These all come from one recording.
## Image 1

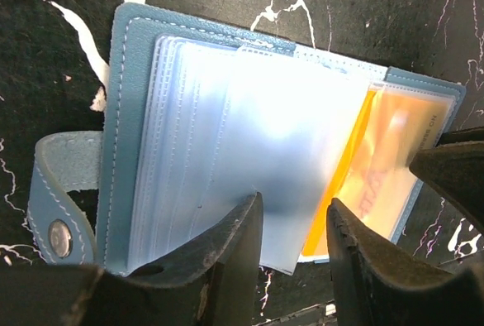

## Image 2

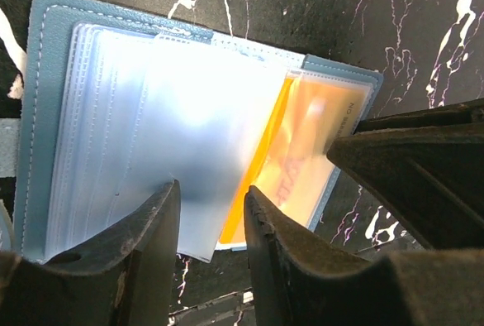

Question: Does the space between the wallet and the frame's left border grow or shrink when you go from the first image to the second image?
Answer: shrink

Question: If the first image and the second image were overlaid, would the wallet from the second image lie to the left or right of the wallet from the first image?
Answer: left

